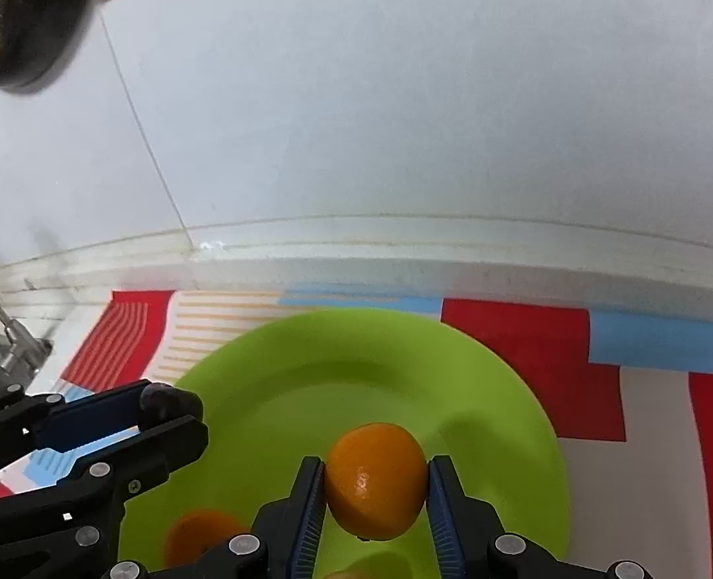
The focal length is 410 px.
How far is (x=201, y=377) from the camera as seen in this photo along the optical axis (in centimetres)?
22.0

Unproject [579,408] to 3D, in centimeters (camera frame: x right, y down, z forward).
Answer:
(11.2, 5.6, 17.5)

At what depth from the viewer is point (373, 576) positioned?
0.13m

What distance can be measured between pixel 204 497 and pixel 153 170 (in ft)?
0.71

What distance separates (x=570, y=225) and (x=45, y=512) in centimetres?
25.5

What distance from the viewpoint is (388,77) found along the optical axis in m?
0.18

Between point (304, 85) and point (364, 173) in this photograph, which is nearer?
point (304, 85)

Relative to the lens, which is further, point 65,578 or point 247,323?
point 247,323

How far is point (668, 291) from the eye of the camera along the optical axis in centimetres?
18.1

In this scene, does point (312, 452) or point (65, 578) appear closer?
point (65, 578)

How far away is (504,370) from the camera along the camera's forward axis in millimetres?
181

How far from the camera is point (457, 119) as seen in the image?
0.602ft

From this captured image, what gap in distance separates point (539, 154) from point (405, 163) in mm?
69

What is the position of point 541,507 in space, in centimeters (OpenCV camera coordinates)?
(7.2, 8.2, 12.9)

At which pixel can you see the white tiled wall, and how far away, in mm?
(436, 102), 181 mm

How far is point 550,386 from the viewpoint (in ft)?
0.61

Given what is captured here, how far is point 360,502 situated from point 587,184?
0.603 feet

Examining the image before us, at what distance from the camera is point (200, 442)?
0.447ft
